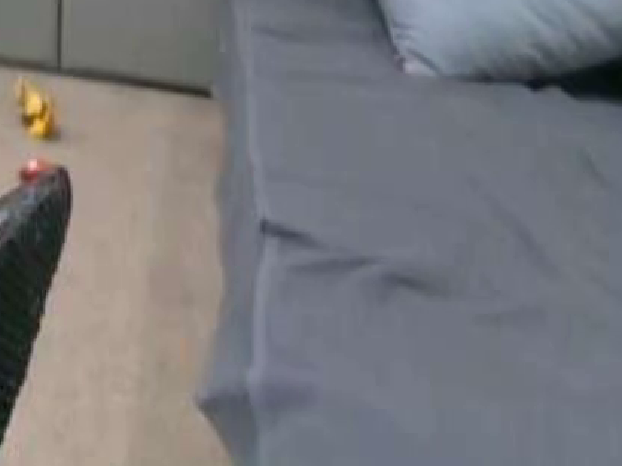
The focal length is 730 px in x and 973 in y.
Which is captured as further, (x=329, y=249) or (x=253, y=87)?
(x=253, y=87)

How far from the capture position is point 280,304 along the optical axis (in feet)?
1.473

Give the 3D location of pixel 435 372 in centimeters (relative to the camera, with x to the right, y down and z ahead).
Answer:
(7.4, 6.2, 43.1)

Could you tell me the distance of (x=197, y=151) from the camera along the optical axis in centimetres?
147.8

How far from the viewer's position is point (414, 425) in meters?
0.392

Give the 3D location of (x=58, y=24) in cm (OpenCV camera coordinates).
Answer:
(-57.1, -35.6, 164.0)

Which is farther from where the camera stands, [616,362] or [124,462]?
[124,462]

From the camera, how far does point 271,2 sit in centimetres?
110.5

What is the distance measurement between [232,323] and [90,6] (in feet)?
4.377

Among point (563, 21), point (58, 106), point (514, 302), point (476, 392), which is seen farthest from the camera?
point (58, 106)

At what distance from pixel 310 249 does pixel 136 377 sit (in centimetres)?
46.6

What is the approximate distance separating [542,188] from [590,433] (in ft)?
1.005

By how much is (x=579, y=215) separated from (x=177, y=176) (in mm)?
869

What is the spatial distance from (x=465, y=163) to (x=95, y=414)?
46.6 cm

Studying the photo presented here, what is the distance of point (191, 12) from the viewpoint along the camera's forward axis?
167.4cm

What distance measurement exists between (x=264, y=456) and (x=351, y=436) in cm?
4.6

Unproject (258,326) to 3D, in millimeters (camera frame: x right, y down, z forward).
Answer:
(-30, 41, 430)

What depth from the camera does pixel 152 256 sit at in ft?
3.711

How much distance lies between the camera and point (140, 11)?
1.656 metres

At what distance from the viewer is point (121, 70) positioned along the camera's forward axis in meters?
1.699

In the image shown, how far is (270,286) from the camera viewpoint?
0.461 metres

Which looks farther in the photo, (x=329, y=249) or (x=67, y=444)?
(x=67, y=444)

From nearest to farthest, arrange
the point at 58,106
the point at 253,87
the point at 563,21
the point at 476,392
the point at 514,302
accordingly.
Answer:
the point at 476,392 < the point at 514,302 < the point at 253,87 < the point at 563,21 < the point at 58,106
